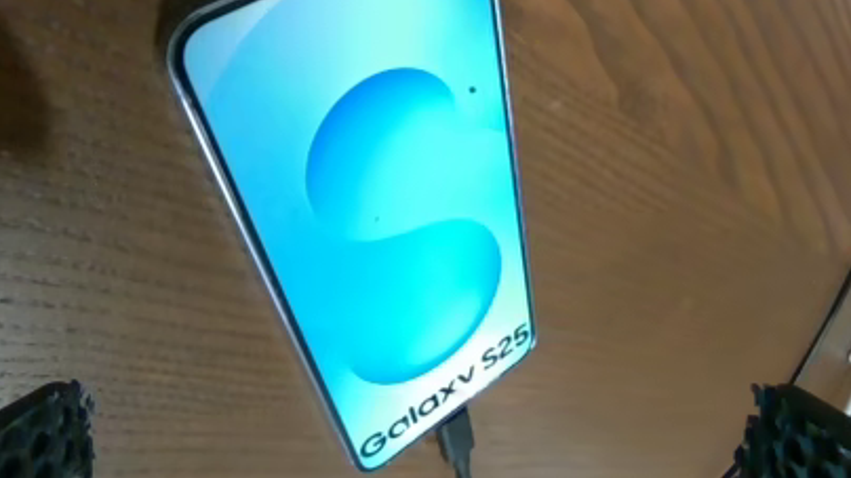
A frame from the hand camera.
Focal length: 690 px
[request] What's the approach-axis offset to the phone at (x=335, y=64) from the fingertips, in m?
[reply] 0.059
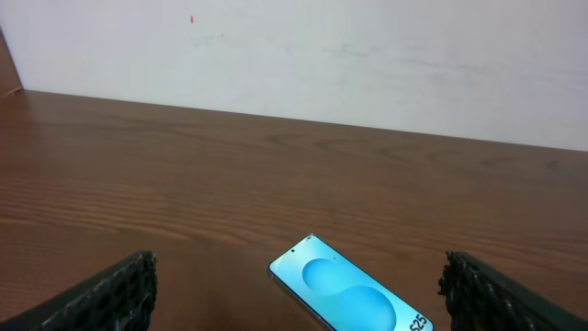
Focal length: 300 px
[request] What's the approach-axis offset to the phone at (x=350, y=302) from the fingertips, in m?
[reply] 0.113
